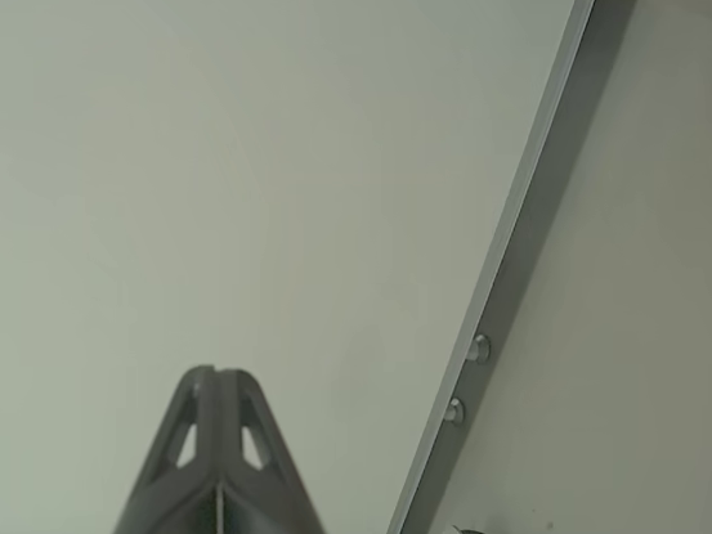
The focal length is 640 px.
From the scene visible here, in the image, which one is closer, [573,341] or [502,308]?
[573,341]

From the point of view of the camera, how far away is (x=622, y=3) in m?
0.739

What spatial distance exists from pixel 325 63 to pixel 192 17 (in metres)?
0.130

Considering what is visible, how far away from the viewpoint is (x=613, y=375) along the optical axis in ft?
2.269

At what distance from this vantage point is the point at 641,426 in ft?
2.143

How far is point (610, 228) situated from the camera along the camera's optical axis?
28.33 inches

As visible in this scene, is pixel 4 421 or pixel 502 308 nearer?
pixel 4 421

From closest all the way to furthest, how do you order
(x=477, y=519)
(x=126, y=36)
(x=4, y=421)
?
(x=126, y=36), (x=4, y=421), (x=477, y=519)

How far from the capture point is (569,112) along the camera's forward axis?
0.796m

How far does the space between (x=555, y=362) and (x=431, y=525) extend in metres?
0.354

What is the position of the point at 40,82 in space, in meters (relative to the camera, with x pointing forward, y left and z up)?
(0.539, 0.280, 0.169)

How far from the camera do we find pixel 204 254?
0.656 m

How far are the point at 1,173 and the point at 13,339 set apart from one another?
0.184 m

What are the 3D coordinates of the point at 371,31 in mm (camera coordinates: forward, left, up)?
(621, -10, 214)

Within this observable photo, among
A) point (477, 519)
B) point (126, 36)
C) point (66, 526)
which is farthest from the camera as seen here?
point (477, 519)

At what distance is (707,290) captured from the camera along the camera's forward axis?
61.1 centimetres

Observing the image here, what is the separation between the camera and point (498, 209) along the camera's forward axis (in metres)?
0.744

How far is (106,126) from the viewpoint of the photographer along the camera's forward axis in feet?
1.883

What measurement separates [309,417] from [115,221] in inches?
13.69

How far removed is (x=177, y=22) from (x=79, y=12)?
8.5 centimetres

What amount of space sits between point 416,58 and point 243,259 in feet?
0.829

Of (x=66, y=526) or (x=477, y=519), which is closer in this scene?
(x=66, y=526)

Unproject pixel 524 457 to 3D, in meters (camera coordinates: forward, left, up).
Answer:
(0.796, -0.195, -0.227)
